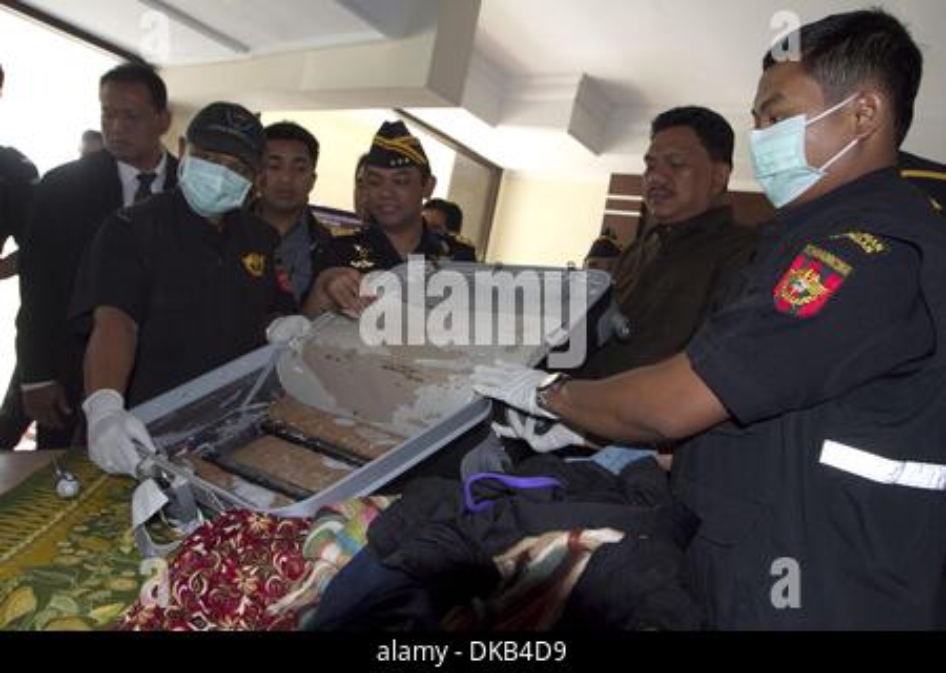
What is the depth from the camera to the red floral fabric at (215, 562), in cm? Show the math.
Opposite edges: (121, 622), (298, 622)
Actual size parallel to the image plane ≈ 22.0 cm
Size in the image = 298 − 121 = 177 px
Focal length ≈ 670 px
Depth = focal length × actual size / size in the image = 670 × 22.0 / 177 = 83.3 cm
